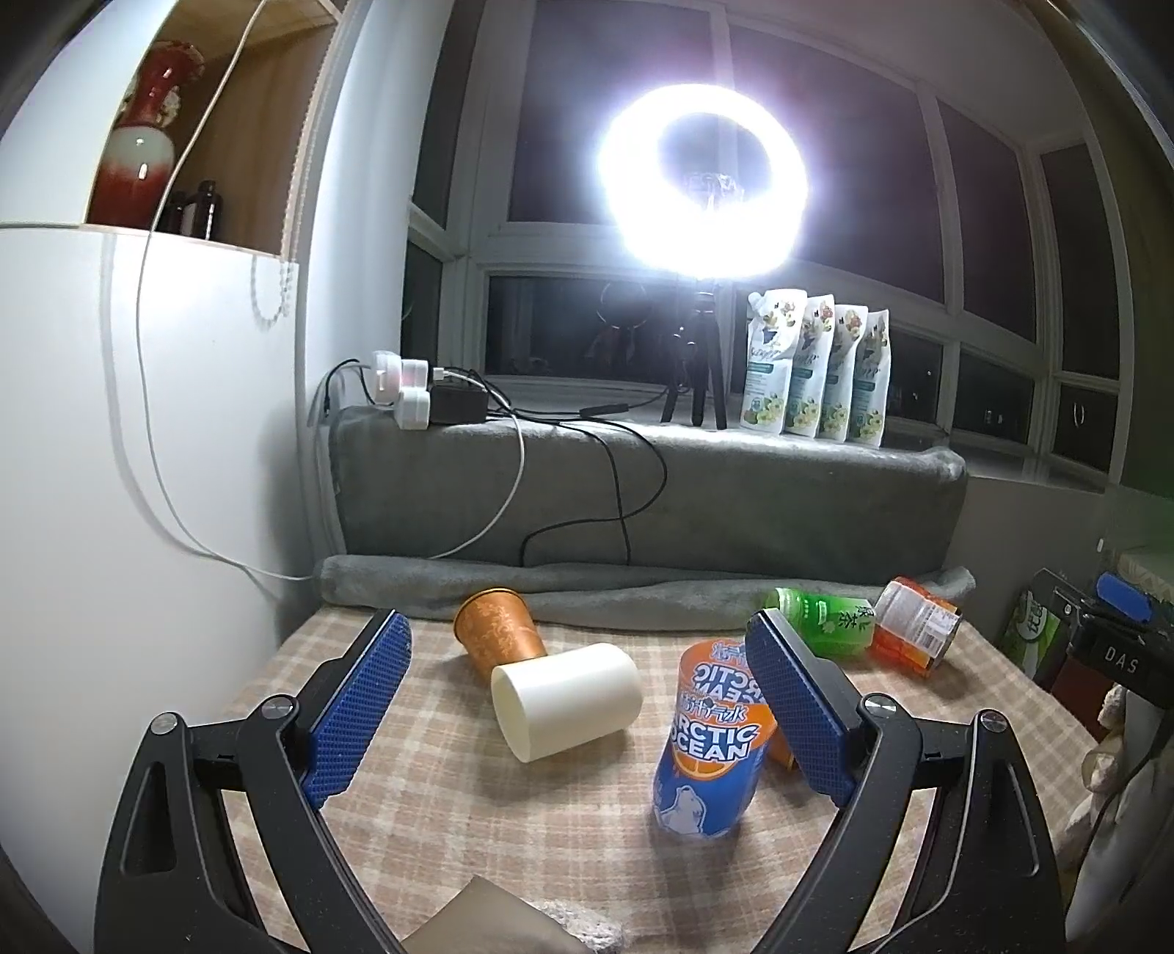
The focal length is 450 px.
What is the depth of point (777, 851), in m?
0.199
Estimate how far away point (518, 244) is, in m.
1.081
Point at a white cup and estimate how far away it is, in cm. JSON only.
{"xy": [552, 704], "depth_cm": 27.2}
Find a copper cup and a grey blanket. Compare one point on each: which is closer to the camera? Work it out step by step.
Copper cup: pixel (495, 630), depth ~ 35.2 cm
Grey blanket: pixel (572, 594), depth ~ 46.5 cm
Depths: 35.2 < 46.5
Answer: copper cup
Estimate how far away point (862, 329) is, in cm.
57.1
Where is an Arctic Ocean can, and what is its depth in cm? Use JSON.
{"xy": [723, 723], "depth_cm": 19.3}
